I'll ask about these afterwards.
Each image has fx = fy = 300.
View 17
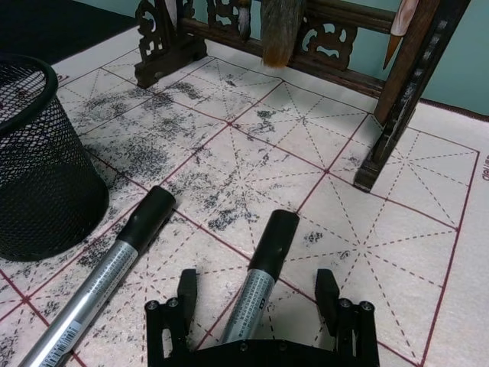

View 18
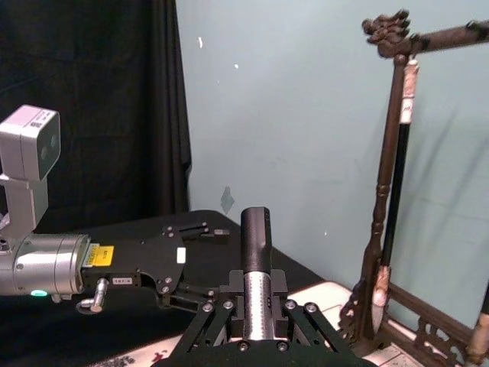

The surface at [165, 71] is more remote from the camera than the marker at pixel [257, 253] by 71.4 cm.
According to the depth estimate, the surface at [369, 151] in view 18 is 42.4 cm from the camera.
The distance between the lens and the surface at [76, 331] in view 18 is 38.0 cm.
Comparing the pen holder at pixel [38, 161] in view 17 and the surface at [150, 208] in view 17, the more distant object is the surface at [150, 208] in view 17.
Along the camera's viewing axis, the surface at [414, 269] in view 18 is 38.7 cm out.
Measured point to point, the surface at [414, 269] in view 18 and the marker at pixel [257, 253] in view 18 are 31.9 cm apart.
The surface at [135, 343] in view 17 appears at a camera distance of 16.3 cm.
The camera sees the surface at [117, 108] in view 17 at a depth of 30.5 cm.
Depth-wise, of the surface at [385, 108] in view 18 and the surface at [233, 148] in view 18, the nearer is the surface at [385, 108] in view 18.
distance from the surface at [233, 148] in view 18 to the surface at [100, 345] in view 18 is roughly 48.8 cm
